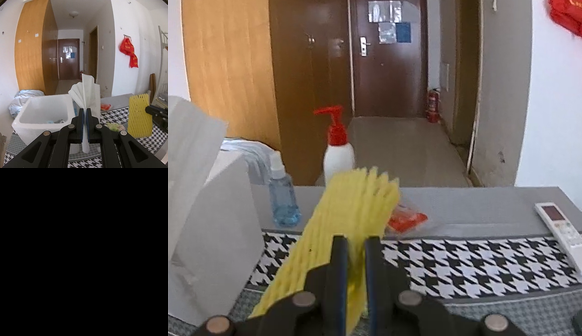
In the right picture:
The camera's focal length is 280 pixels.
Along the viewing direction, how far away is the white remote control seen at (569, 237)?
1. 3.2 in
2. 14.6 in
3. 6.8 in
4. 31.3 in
2
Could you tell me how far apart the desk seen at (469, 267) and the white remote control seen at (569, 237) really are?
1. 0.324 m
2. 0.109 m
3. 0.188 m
3
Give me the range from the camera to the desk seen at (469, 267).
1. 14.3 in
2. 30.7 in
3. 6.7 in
1
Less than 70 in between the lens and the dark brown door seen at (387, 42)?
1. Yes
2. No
2
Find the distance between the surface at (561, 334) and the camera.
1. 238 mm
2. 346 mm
1
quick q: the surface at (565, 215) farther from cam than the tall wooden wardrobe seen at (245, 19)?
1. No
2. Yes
1
